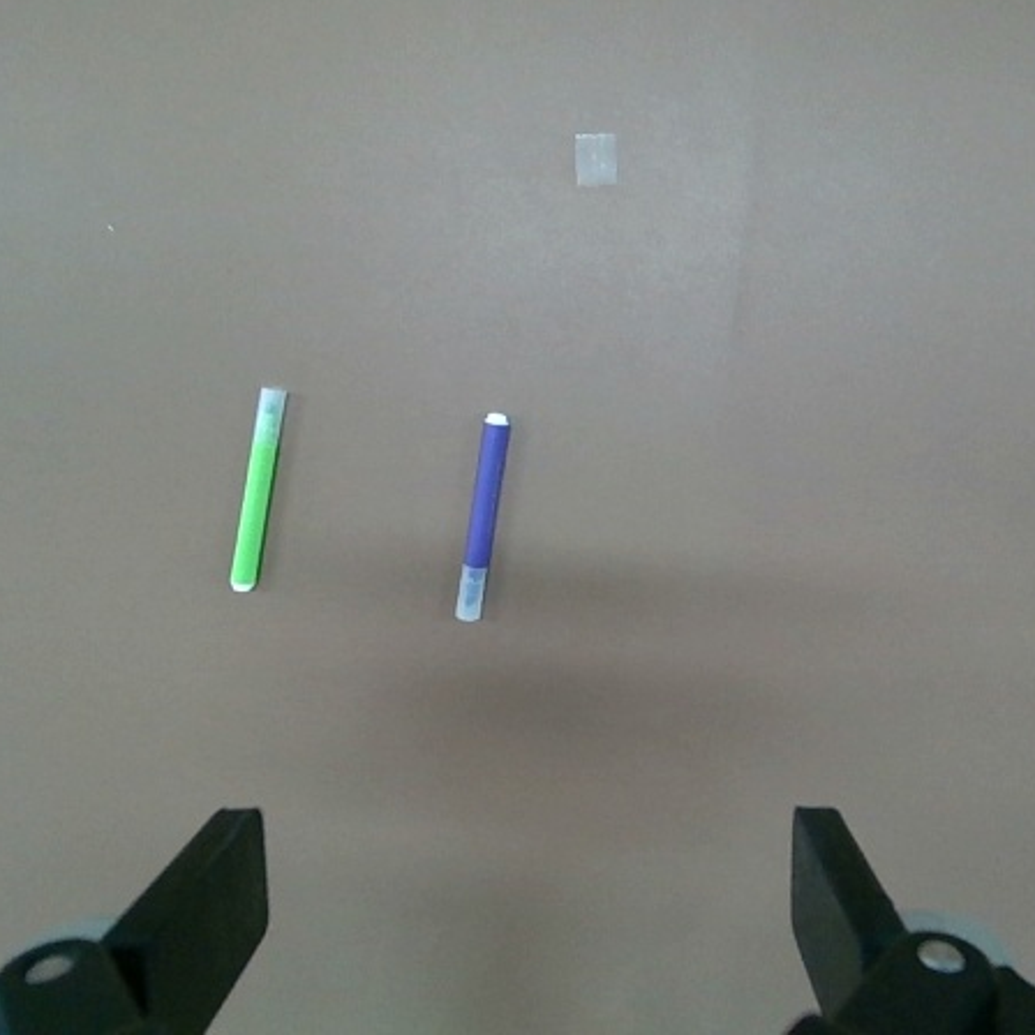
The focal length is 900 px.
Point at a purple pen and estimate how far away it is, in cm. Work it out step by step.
Location: (495, 428)
Edge pixels: (468, 621), (498, 415)
Apparent size = sqrt((498 - 468)^2 + (621 - 415)^2) = 208 px
Physical size: about 13.3 cm
Depth = focal length * physical size / apparent size = 900 * 13.3 / 208 = 57.5 cm
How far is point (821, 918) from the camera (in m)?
0.13
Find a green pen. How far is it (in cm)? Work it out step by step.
Location: (273, 398)
Edge pixels: (242, 589), (274, 388)
Apparent size = sqrt((274 - 242)^2 + (589 - 388)^2) = 204 px
Physical size: about 13.1 cm
Depth = focal length * physical size / apparent size = 900 * 13.1 / 204 = 57.8 cm
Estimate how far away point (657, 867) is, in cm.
59.3
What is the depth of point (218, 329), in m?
0.56
